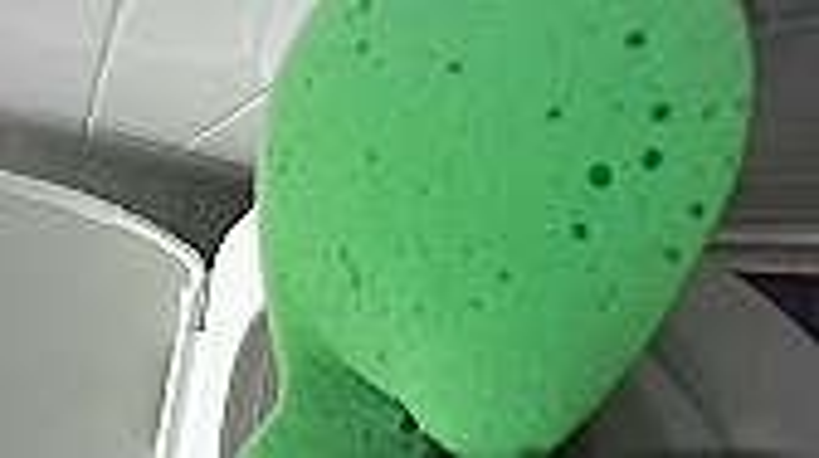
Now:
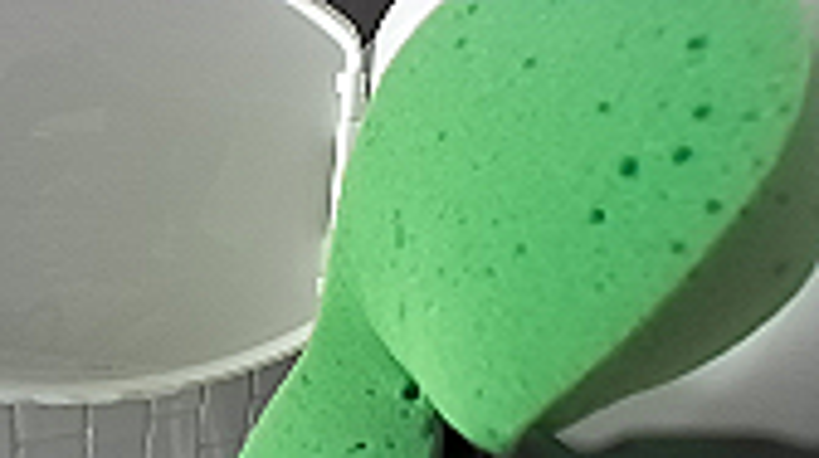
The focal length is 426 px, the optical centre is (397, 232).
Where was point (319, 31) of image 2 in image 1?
[162, 246]
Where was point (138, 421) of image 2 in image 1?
out of view
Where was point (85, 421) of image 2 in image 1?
out of view
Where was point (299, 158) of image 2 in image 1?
[135, 353]
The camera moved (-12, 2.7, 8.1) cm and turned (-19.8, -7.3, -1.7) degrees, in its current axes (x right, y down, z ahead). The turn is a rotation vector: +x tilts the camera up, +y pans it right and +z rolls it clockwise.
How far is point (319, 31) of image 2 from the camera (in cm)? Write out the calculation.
Match in image 1: (162, 246)
Lens distortion: small
Corrected for the turn = (162, 246) rotated by (19.8, 7.3, 1.7) degrees = (221, 92)
Disparity in x = 221 − 319 = -98 px
Pixels from centre = 221 − 397 = -176 px
Depth = (focal length × move right − pixels from centre × move ahead) / disparity = (426 × (-12) − (-176) × 8.1) / (-98) = (-5112 − (-1425.6)) / (-98) = -3686.4 / (-98) = 37.6 cm
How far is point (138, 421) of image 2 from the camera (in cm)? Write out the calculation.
Match in image 1: out of view, so can't triangulate
Depth ≈ 65.9 cm
